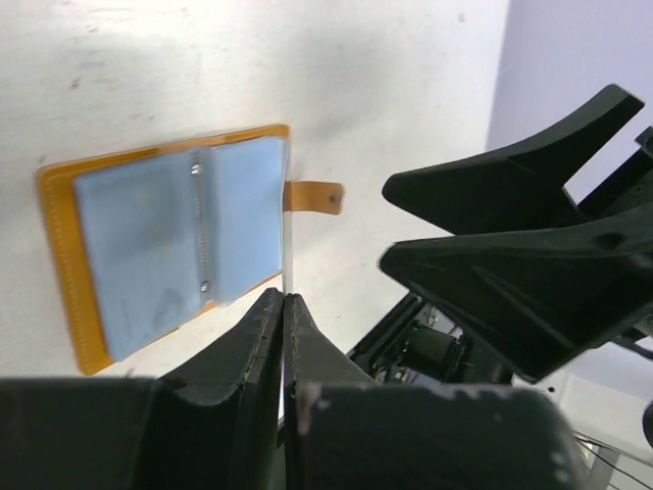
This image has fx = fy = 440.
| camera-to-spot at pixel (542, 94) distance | 26 inches |
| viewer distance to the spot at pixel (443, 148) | 22 inches |
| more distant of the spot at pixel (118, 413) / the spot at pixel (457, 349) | the spot at pixel (457, 349) |
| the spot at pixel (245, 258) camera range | 11 inches |
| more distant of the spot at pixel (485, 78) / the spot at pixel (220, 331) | the spot at pixel (485, 78) |
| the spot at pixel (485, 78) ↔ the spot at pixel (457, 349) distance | 14 inches |
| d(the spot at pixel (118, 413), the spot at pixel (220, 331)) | 11 inches |
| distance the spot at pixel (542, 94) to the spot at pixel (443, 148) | 9 inches |
